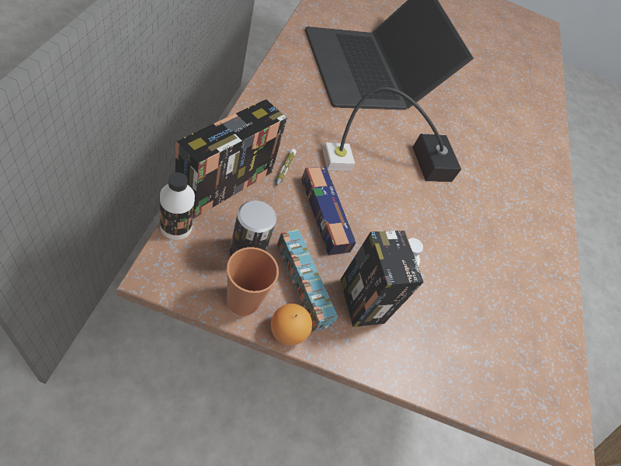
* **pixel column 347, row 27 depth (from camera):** 140.3 centimetres
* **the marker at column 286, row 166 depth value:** 101.4 centimetres
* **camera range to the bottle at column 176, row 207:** 78.7 centimetres
